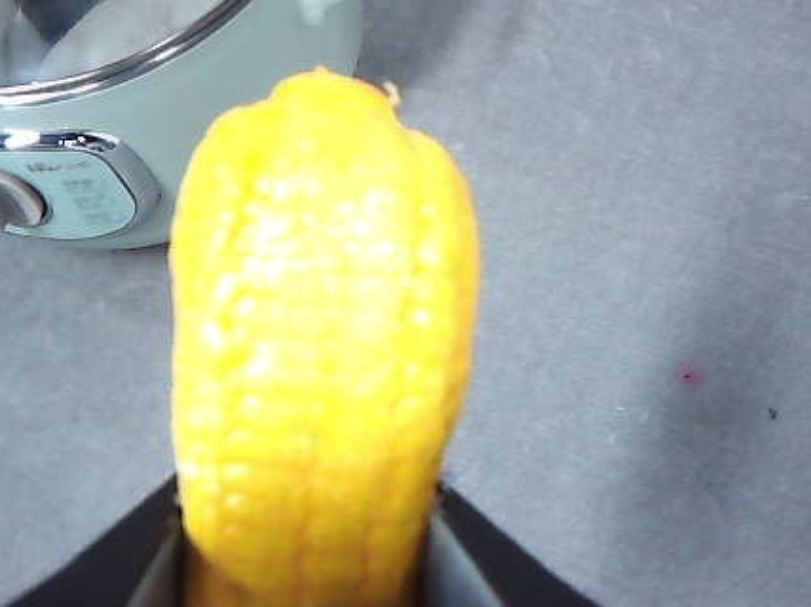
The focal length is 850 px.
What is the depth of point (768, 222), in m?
0.401
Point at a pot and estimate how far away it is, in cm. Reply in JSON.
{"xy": [52, 162], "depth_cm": 34.2}
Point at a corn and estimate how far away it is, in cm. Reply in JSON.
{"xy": [323, 359], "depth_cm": 9.9}
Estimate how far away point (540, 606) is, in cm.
9.2
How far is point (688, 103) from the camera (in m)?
0.430
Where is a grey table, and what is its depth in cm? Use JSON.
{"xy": [639, 257], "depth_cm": 40.4}
